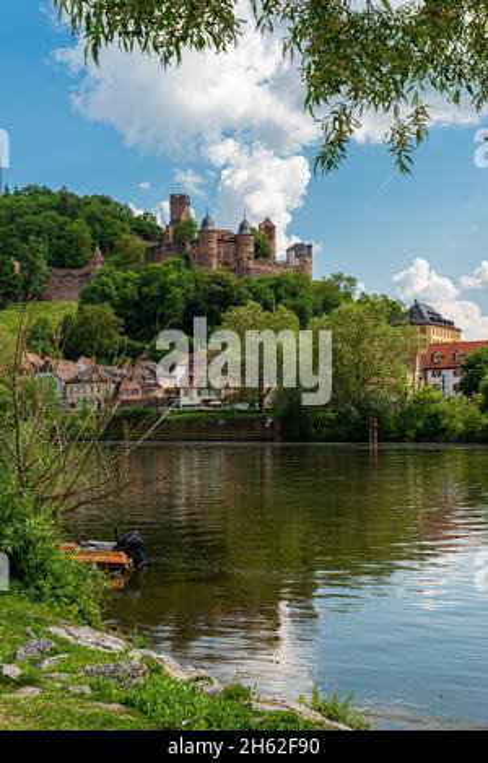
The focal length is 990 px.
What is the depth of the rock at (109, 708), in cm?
917.2
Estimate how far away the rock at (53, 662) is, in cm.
1120.7
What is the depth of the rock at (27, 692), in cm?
960.9
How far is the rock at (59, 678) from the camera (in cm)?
1041.8
